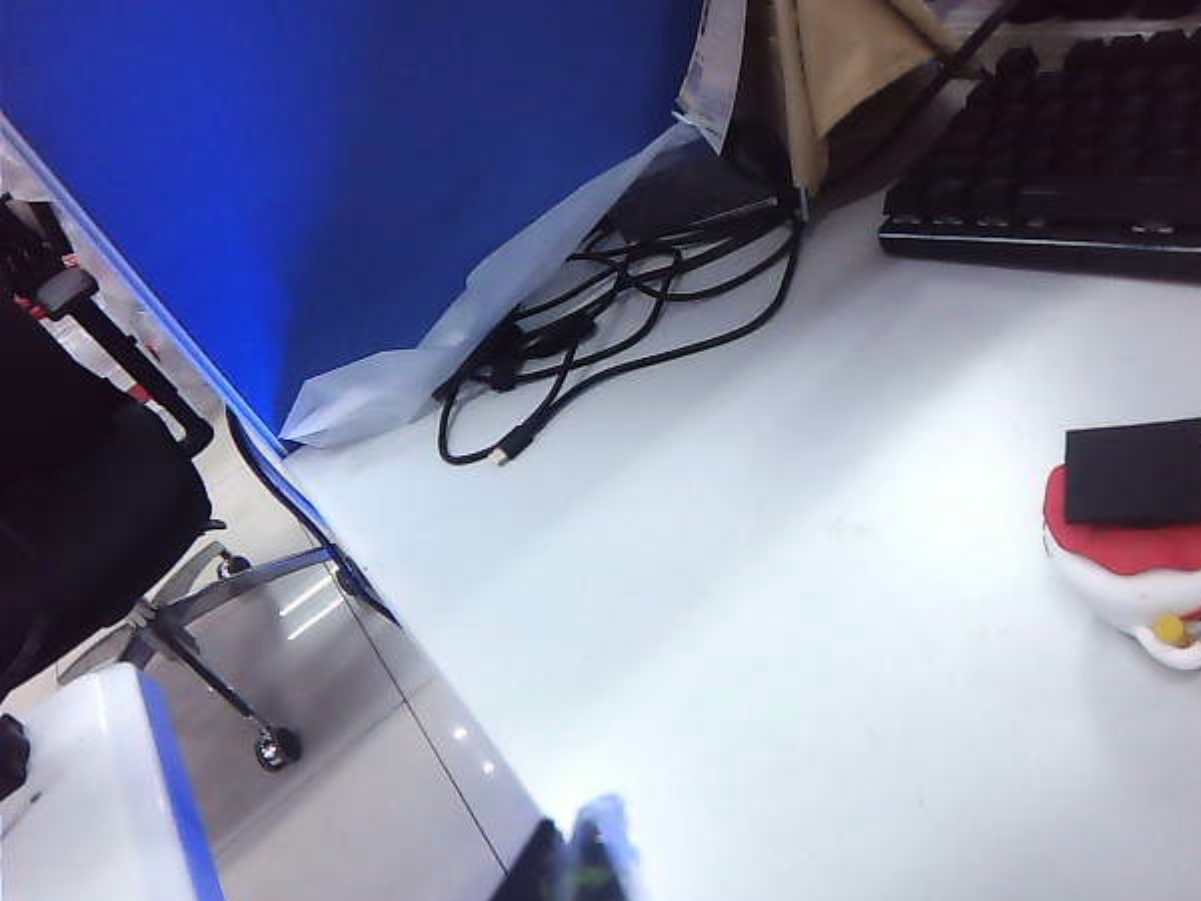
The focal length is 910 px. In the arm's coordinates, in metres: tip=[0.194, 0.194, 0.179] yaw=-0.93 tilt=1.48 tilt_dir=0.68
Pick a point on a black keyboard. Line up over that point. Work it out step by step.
Black keyboard: at (1122, 160)
Where the gripper would land: below the picture
Offset right in the picture ~ 0.168 m
Offset up in the picture ~ 0.327 m
Picture right, in the arm's axes = (cos(yaw), sin(yaw)) = (cos(-0.93), sin(-0.93)) = (0.598, -0.802)
Picture up, in the arm's axes = (-sin(yaw), cos(yaw)) = (0.802, 0.598)
Move = offset right * picture right + offset up * picture up = 0.168 * (0.598, -0.802) + 0.327 * (0.802, 0.598) = (0.363, 0.061) m
Goal = tip + move = (0.194, 0.194) + (0.363, 0.061) = (0.557, 0.255) m
Distance to move = sqrt(0.363**2 + 0.061**2) = 0.368 m
Already lined up (within 0.02 m)? 0.368 >= 0.02, so no
